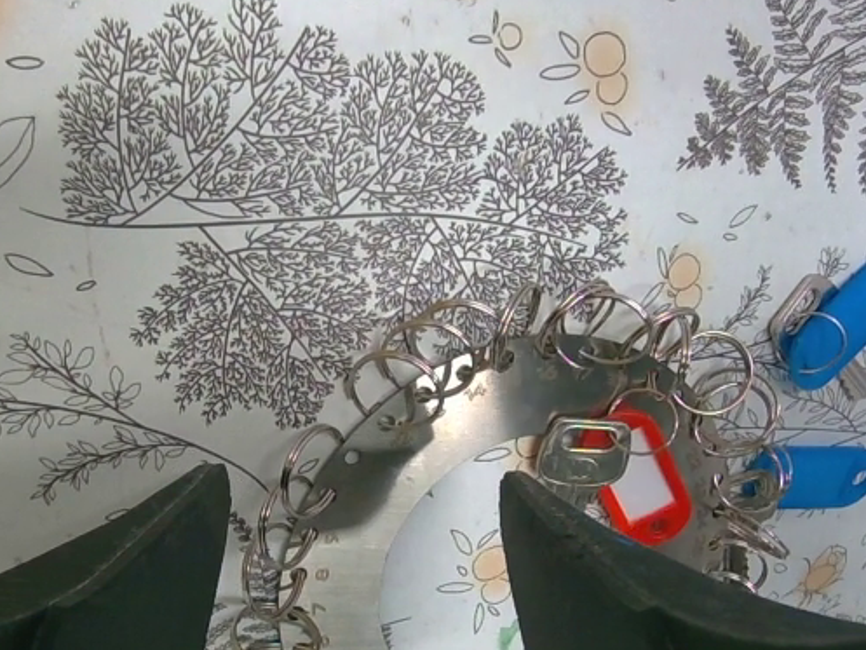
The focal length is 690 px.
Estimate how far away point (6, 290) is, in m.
0.14
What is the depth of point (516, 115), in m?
0.15
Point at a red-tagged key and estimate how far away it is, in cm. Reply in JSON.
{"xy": [647, 504], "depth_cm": 19.6}
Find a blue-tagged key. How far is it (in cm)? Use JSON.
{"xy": [852, 316], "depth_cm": 19.7}
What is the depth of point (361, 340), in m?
0.16
